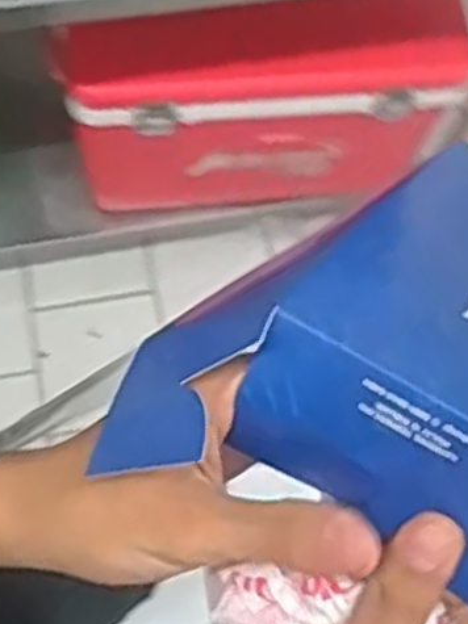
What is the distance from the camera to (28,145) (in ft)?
4.637

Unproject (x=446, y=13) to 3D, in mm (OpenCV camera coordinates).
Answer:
(248, -348, 1082)

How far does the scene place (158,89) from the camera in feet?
3.482

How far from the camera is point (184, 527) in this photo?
0.303 meters

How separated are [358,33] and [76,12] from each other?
1.391ft

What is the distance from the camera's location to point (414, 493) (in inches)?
11.89

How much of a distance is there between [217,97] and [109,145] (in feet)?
1.098

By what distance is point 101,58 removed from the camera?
1.193 m

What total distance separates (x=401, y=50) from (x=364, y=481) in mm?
871

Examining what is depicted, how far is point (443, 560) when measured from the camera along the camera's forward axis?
297 millimetres

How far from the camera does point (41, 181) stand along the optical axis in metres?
1.380

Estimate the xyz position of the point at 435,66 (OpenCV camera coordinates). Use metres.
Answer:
(0.236, -0.288, 1.093)

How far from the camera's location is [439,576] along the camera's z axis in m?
0.300

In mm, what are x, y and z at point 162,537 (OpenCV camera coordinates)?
(-22, 70, 306)

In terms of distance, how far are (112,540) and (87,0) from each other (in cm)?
57.7

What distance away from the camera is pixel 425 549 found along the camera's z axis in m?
0.296
